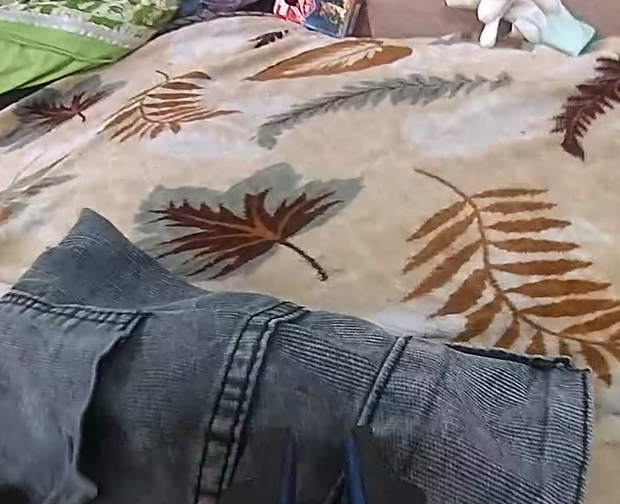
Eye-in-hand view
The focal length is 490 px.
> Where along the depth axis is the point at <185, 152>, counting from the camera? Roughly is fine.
0.38 meters
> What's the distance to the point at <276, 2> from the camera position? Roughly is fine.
0.60 meters
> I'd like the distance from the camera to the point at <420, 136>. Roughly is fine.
0.34 meters
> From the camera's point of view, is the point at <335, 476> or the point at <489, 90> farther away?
the point at <489, 90>
